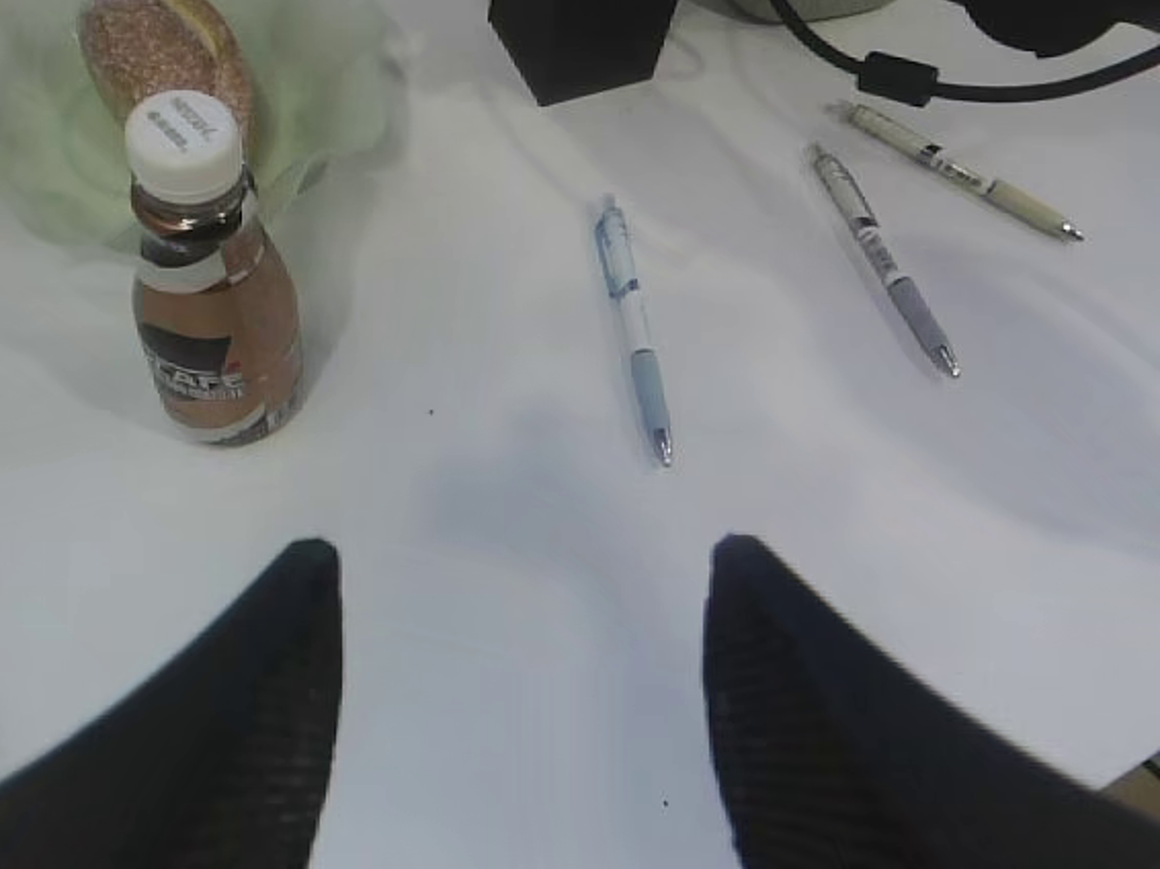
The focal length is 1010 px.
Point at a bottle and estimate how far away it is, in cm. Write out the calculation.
Pixel: (214, 300)
Edges: (135, 290), (273, 244)
Size in pixels = sqrt((273 - 135)^2 + (290 - 244)^2) = 145 px
Physical size ≈ 4.8 cm
Depth = focal length * physical size / size in pixels = 1010 * 4.8 / 145 = 33.4 cm
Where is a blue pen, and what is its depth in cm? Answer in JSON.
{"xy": [611, 232], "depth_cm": 49.4}
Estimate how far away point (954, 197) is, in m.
0.549
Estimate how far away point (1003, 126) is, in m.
0.584
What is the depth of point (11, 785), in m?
0.072
